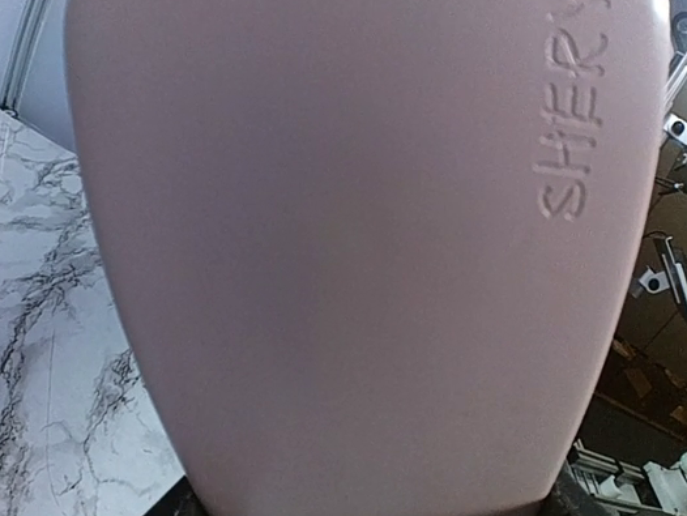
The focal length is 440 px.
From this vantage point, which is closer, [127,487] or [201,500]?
[201,500]

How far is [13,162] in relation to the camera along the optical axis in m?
0.532

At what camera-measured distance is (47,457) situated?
28.6cm

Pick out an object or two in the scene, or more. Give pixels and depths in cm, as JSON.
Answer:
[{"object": "case", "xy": [361, 229], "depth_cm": 4.8}]

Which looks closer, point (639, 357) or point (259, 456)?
point (259, 456)

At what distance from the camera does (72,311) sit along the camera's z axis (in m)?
0.418

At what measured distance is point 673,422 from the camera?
316.7 cm

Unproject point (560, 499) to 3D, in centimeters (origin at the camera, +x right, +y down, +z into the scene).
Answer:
(3.9, 4.4, 6.5)

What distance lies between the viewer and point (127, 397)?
1.247ft

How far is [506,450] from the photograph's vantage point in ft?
0.198

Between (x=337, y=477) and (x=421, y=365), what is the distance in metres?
0.025

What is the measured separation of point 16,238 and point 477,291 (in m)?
0.570

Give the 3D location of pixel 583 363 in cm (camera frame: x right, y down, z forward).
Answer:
(3.4, 1.5, 5.5)

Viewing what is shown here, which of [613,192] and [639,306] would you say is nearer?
[613,192]

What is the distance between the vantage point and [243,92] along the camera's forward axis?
0.144 ft

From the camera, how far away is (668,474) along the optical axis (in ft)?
2.242

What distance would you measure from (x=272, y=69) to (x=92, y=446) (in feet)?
1.290

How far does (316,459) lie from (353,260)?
0.109 ft
